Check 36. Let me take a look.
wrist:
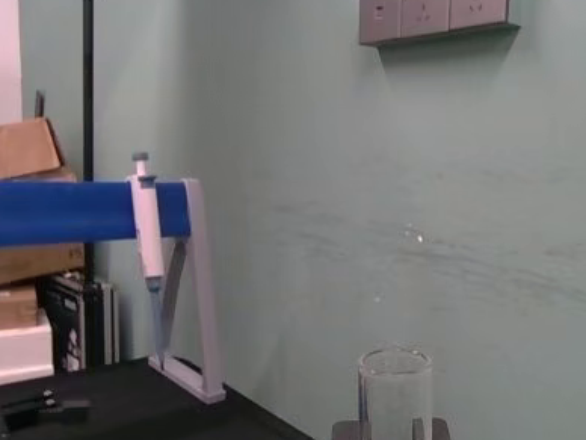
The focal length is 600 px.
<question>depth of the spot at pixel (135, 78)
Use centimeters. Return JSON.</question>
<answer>{"estimate_cm": 169}</answer>
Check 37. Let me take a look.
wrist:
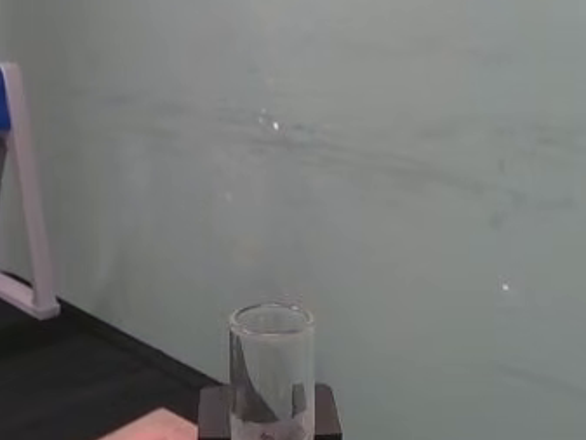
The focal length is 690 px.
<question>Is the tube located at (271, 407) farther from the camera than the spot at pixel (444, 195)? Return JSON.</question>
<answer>{"estimate": false}</answer>
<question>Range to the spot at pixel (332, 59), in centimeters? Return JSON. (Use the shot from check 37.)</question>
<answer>{"estimate_cm": 83}</answer>
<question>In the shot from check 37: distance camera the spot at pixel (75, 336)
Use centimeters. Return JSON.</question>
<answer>{"estimate_cm": 70}</answer>
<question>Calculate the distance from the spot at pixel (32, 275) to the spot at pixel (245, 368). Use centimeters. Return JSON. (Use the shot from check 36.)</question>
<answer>{"estimate_cm": 90}</answer>
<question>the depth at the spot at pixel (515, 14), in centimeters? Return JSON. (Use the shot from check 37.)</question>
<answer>{"estimate_cm": 68}</answer>
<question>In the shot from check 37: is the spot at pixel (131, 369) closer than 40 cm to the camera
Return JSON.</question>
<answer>{"estimate": false}</answer>
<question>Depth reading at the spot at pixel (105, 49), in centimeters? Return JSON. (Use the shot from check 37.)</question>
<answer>{"estimate_cm": 112}</answer>
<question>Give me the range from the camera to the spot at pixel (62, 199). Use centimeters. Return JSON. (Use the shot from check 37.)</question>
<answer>{"estimate_cm": 128}</answer>
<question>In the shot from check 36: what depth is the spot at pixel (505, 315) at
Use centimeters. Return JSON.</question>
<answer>{"estimate_cm": 77}</answer>
